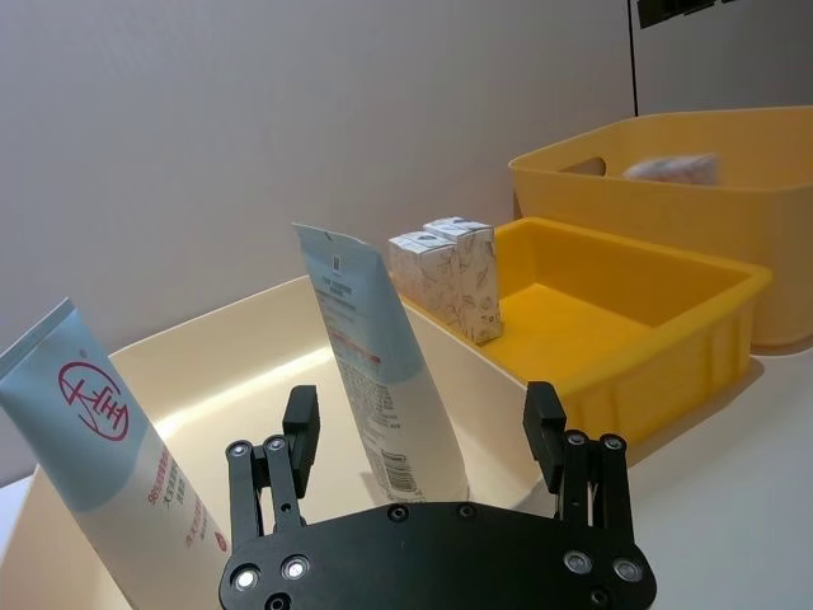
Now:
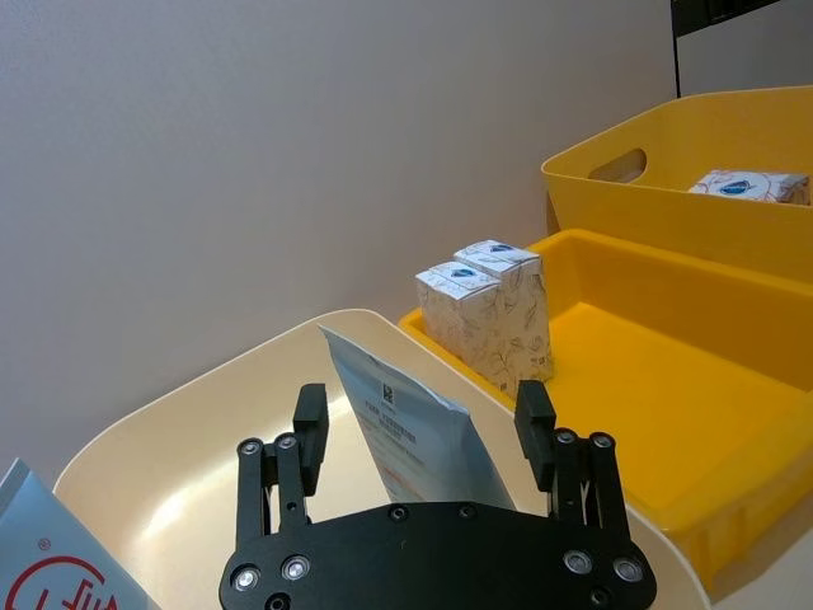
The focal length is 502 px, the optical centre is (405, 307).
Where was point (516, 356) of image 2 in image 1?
[468, 311]
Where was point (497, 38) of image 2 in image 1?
[475, 51]
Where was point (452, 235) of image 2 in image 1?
[428, 217]
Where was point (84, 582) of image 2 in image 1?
[107, 388]
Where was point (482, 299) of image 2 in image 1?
[439, 256]
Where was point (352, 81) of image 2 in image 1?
[348, 76]
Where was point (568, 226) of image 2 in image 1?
[528, 215]
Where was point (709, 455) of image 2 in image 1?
hidden
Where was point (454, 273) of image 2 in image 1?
[420, 237]
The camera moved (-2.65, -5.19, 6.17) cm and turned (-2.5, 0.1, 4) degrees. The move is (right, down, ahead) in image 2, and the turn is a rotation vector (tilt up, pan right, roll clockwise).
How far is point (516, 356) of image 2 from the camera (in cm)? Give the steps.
Match in image 1: (468, 311)
Lens distortion: small
Corrected for the turn = (468, 311) rotated by (2.5, -0.1, -4) degrees = (467, 285)
Disparity in y = 285 - 356 = -71 px
Pixels from centre = 285 - 307 = -22 px
Depth = (focal length · move down - pixels from centre · move ahead) / disparity = (502 · (-5.19) - (-22) · 6.17) / (-71) = (-2605.38 - (-135.74)) / (-71) = -2469.64 / (-71) = 34.8 cm
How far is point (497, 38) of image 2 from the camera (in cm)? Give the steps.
Match in image 1: (475, 51)
Lens distortion: small
Corrected for the turn = (475, 51) rotated by (2.5, -0.1, -4) degrees = (457, 18)
Disparity in x = 457 - 497 = -40 px
Pixels from centre = 457 - 405 = 52 px
Depth = (focal length · move right - pixels from centre · move ahead) / disparity = (502 · (-2.65) - 52 · 6.17) / (-40) = (-1330.3 - 320.84) / (-40) = -1651.14 / (-40) = 41.3 cm
